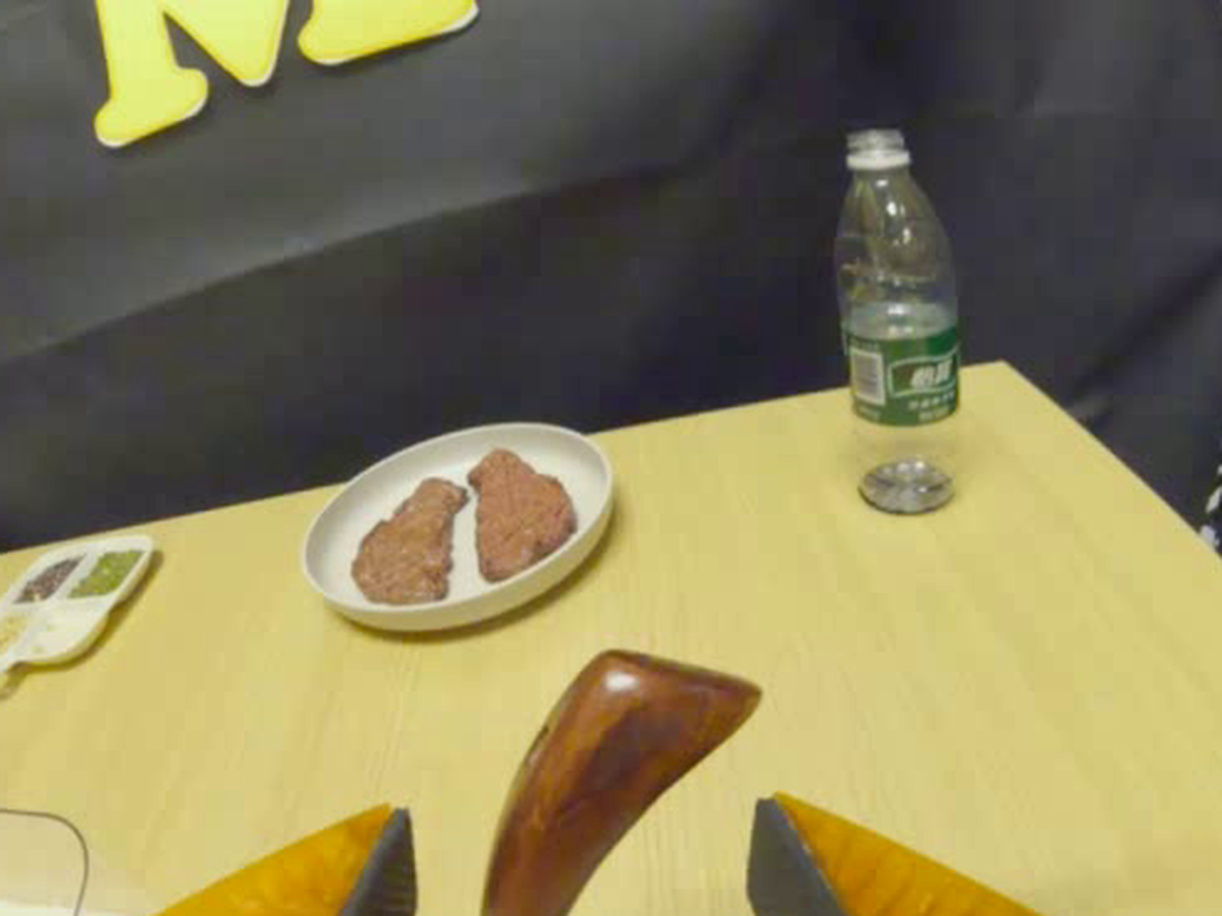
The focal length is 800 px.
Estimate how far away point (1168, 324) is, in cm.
60.7
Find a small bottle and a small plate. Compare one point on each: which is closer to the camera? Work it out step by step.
Small bottle: pixel (894, 255), depth ≈ 33.4 cm
Small plate: pixel (554, 448), depth ≈ 51.9 cm
Depths: 33.4 < 51.9
Closer to the camera: small bottle
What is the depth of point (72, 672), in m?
0.460
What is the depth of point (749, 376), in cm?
65.3
